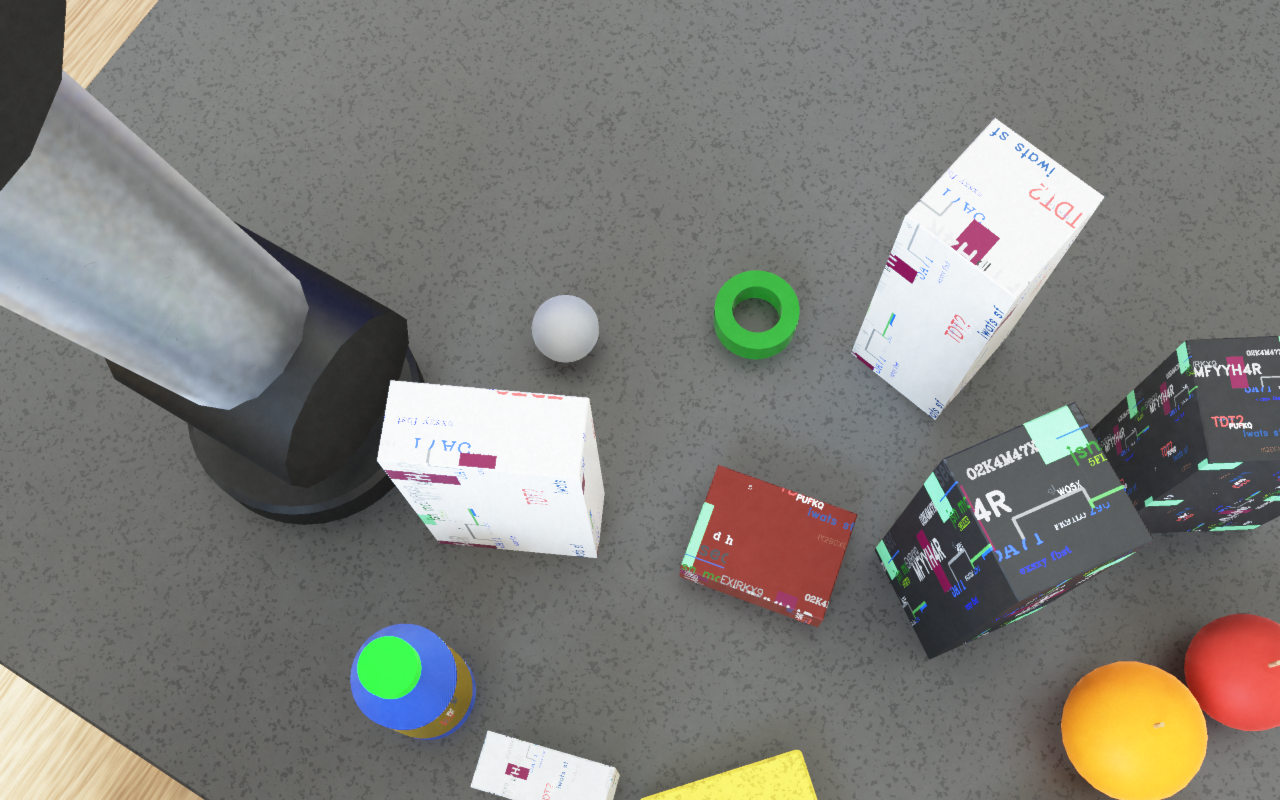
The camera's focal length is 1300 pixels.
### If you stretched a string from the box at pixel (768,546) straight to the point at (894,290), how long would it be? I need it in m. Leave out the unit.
0.169

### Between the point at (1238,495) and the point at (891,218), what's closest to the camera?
point at (1238,495)

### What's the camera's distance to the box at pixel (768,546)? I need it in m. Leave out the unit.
0.770

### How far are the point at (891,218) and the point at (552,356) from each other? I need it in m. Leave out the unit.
0.249

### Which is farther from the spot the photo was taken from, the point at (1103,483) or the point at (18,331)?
point at (18,331)

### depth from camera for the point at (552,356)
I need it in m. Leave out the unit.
0.815

